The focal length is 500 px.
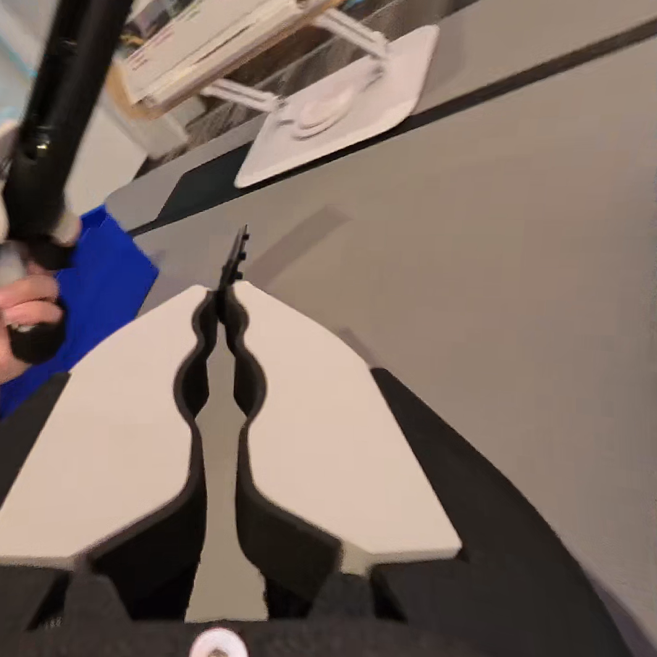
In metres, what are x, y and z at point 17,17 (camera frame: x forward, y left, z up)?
(2.819, 2.043, 2.030)

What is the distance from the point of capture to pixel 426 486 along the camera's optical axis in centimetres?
7.8

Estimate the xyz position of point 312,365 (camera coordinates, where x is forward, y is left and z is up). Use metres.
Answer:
(0.099, 0.005, -0.007)

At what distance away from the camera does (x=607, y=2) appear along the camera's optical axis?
407 millimetres

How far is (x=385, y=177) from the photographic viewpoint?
0.428 meters

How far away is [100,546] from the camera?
0.061m

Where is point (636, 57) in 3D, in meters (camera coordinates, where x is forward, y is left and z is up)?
(0.358, -0.183, 0.171)

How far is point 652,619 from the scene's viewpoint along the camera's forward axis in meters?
0.194

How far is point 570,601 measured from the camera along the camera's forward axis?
0.067 m

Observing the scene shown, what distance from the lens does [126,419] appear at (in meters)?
0.079

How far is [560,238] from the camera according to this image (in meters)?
0.305

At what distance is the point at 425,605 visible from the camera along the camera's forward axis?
63mm
